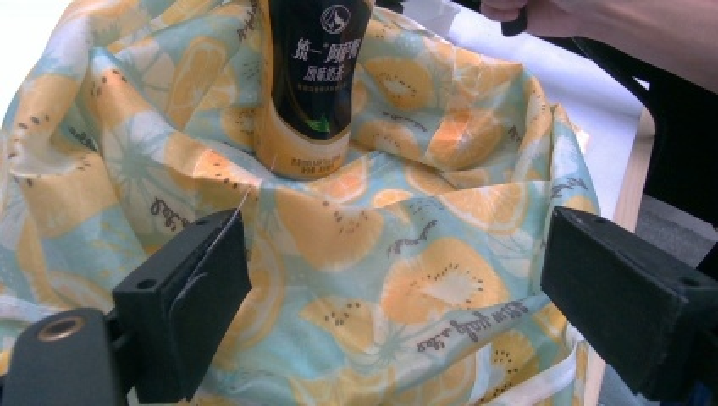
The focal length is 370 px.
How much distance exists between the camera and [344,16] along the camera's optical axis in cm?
15.9

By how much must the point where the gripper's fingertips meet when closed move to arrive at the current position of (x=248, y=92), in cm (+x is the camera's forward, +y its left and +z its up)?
(9.3, 7.2, 6.9)

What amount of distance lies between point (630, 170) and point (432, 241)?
0.964 ft

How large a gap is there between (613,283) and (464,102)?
0.18 meters

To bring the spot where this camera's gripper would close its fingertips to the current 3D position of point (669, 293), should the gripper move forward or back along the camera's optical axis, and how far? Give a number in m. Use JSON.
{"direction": "back", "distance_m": 0.054}

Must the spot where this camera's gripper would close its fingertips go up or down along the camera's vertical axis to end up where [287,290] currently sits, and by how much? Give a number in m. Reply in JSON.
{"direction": "down", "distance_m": 0.022}

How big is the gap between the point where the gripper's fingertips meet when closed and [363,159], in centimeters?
13.4

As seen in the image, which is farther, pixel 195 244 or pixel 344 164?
pixel 344 164

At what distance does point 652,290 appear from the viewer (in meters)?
0.06

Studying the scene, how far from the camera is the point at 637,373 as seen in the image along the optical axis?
65 mm

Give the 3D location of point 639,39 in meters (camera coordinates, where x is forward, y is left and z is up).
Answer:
(0.347, -0.269, 0.156)

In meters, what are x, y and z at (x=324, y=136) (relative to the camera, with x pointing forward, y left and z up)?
(0.206, 0.018, 0.037)

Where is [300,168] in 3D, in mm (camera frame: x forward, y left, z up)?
(216, 33, 20)

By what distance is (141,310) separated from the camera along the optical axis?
0.200 ft

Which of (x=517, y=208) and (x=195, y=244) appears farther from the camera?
(x=517, y=208)

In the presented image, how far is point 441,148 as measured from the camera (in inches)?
9.29

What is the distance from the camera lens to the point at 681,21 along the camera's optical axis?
329mm

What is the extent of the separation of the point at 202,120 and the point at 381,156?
0.11 metres

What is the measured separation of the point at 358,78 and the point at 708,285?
20.8 cm

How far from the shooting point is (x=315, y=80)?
0.18m

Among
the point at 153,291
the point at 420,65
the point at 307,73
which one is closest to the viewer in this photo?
the point at 153,291

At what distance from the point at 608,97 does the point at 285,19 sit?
1.394ft

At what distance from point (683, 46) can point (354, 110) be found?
1.076 ft

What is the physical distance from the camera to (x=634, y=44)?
13.90 inches

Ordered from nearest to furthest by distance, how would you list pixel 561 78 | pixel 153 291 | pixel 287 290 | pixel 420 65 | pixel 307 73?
pixel 153 291 < pixel 287 290 < pixel 307 73 < pixel 420 65 < pixel 561 78

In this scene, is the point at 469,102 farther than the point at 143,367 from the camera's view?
Yes

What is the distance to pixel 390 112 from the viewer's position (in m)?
0.24
